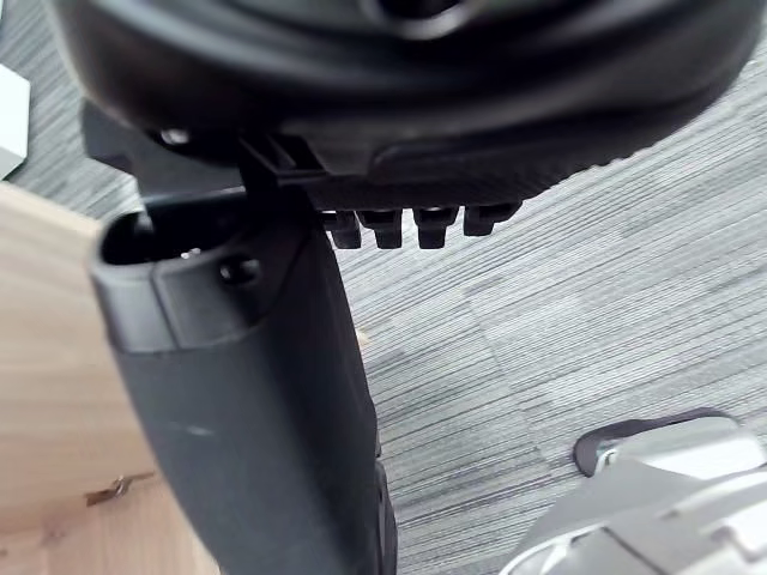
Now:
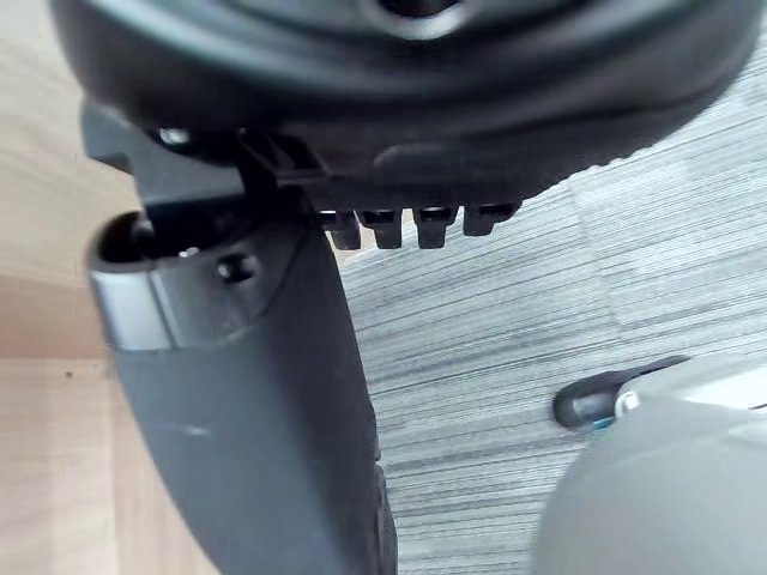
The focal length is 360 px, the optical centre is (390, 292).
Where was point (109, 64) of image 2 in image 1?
on the gripper
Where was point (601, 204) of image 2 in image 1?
[511, 334]
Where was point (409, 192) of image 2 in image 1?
on the gripper
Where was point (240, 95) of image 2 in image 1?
on the gripper
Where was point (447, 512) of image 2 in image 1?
out of view
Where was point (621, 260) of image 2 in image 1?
[538, 391]
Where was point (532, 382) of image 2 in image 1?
[473, 528]
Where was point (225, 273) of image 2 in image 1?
on the gripper
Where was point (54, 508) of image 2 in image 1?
out of view
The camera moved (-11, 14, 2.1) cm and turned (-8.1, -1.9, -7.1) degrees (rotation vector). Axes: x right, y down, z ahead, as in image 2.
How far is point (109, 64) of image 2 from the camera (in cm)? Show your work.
Same point in image 1: it moves with the camera, so can't triangulate
Depth ≈ 4.2 cm
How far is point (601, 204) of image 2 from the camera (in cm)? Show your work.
Same point in image 1: (511, 334)
Lens distortion: small
With the camera's turn undone = (511, 334) rotated by (8.1, 1.9, 7.1) degrees = (520, 299)
Disparity in y = 299 − 204 = 95 px
Pixels from centre = 299 − 292 = 7 px
Depth = (focal length × move down − pixels from centre × move ahead) ÷ disparity = (360 × 14 − 7 × 2.1) ÷ 95 = (5040 − 14.7) ÷ 95 = 5025.3 ÷ 95 = 52.9 cm
